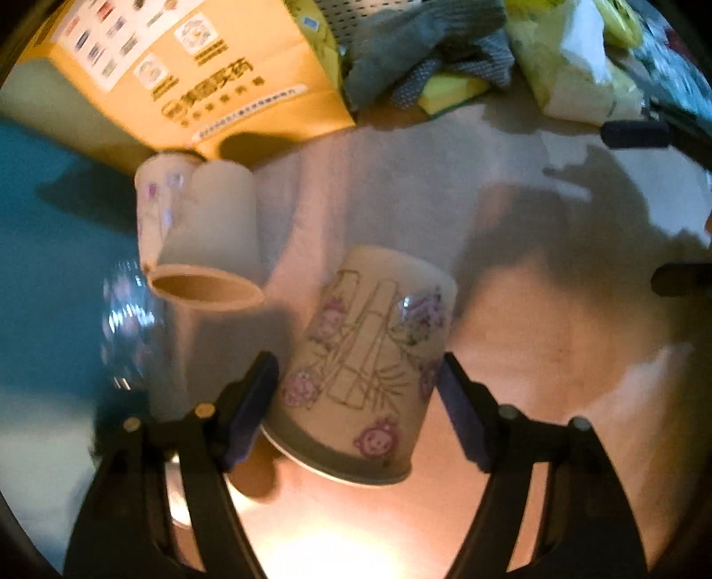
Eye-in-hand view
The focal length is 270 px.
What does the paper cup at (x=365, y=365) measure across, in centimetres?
That'd be about 5.4 cm.

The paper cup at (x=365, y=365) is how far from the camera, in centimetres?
Its depth is about 8.7 cm.

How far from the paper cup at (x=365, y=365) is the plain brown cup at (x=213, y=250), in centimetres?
Somewhere around 9.6 cm.

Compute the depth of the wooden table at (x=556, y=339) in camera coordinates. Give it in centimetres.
I'd estimate 11.7 cm.

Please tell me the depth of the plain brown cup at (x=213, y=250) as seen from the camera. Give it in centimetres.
Approximately 12.6 cm.

